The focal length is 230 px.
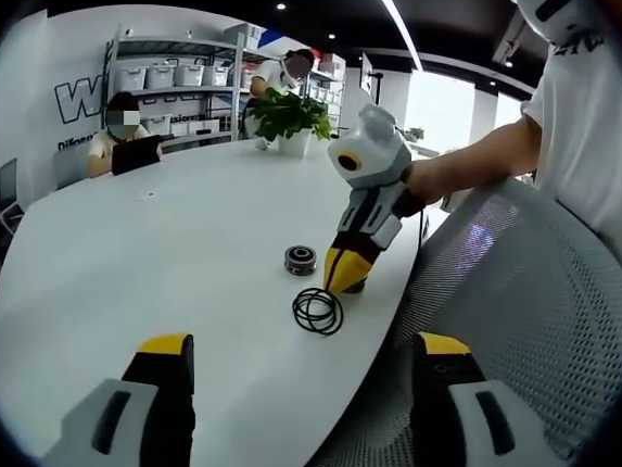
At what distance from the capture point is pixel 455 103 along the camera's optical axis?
404.1cm

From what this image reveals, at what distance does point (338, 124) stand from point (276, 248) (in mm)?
5492

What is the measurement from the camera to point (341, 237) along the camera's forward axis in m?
0.251

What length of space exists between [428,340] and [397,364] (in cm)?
12.4

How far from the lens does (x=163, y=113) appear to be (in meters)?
2.060

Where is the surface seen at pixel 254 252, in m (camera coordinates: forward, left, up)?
(0.318, 0.080, -0.027)

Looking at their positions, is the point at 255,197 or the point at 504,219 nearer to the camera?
the point at 504,219

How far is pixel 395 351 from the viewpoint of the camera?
20.8 centimetres

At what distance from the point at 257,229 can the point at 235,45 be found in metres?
2.878

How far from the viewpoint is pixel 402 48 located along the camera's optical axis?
345.2 cm

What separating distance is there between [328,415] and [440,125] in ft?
19.556

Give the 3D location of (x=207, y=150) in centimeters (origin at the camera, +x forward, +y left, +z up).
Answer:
(101.0, 51.6, 41.4)

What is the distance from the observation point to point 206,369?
15.8cm

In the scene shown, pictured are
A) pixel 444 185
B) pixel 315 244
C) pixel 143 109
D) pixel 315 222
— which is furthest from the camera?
pixel 143 109

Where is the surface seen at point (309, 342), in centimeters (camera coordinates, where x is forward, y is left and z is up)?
(20.0, 0.1, -10.3)

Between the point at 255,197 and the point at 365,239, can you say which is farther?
the point at 255,197

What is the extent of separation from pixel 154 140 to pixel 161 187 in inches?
16.37

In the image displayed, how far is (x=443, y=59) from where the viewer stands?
10.586 feet

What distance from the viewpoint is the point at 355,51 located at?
428.9 cm

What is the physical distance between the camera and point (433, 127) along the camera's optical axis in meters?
4.535

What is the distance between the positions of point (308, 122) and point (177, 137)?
182.4 centimetres

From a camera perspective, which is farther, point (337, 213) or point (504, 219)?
point (337, 213)

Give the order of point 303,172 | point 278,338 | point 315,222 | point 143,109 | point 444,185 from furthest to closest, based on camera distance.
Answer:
point 143,109, point 303,172, point 315,222, point 444,185, point 278,338
